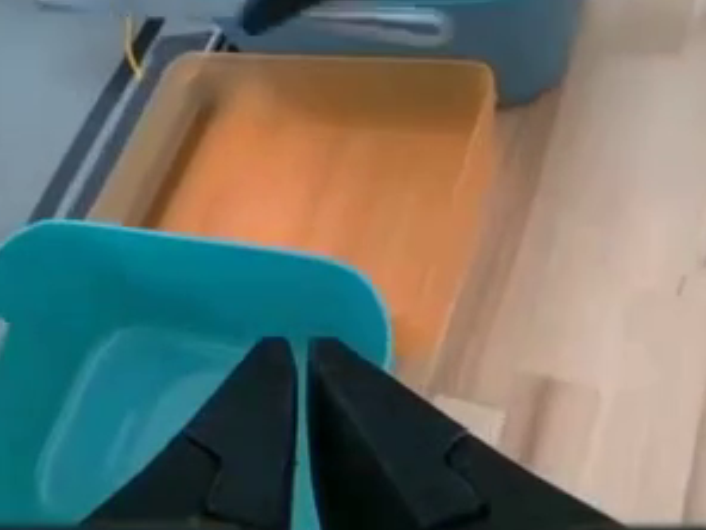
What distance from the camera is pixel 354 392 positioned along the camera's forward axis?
8.7 centimetres

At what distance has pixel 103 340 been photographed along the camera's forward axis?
1.779ft

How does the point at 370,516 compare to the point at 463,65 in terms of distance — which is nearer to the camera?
the point at 370,516

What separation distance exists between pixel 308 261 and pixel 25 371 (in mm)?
230

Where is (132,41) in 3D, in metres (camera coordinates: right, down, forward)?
(-0.636, -0.643, 2.139)

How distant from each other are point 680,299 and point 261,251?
9.40 inches

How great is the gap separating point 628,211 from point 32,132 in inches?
76.24

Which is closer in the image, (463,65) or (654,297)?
(654,297)

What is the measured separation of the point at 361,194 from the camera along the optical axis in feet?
1.84

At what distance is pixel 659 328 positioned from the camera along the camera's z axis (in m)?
0.46

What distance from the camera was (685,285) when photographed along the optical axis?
47.0 cm

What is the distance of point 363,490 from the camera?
78 millimetres

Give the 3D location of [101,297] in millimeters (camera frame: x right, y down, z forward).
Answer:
(-175, 23, 519)

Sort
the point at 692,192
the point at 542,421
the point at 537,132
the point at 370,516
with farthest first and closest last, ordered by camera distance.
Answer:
1. the point at 537,132
2. the point at 692,192
3. the point at 542,421
4. the point at 370,516

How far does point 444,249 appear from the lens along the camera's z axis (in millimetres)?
490

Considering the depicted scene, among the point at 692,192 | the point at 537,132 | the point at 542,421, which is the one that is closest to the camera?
the point at 542,421

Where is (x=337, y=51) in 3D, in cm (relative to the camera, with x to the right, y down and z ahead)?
(-1.2, -14.8, 53.7)

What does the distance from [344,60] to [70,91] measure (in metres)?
1.80

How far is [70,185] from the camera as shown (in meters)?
1.92

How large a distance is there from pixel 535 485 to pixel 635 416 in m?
0.40

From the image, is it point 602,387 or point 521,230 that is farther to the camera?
point 521,230

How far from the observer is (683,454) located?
427 mm

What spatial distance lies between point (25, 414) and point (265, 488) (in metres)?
0.49
